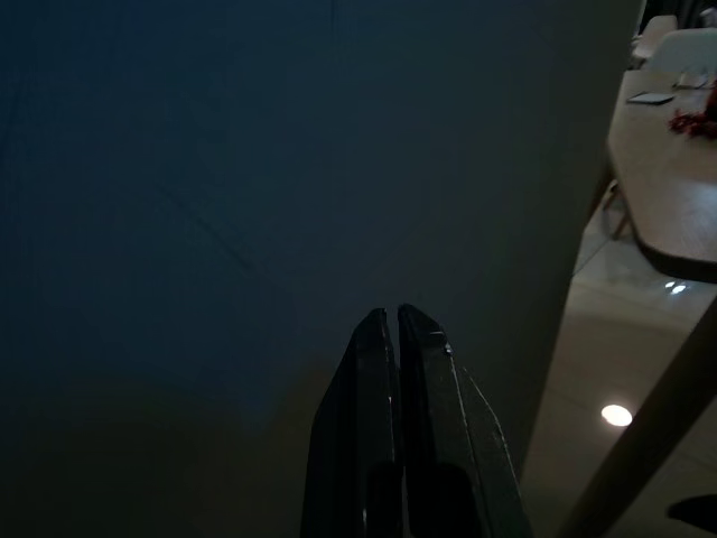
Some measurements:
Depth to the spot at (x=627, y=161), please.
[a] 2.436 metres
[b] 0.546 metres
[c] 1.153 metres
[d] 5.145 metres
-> b
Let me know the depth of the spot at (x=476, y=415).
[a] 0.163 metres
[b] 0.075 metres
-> b
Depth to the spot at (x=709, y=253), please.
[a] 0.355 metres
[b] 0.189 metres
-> a
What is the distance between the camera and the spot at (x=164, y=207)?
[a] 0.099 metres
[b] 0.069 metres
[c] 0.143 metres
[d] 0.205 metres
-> a
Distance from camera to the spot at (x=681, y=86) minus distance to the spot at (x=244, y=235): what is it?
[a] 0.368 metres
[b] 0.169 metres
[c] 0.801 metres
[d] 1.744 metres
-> c
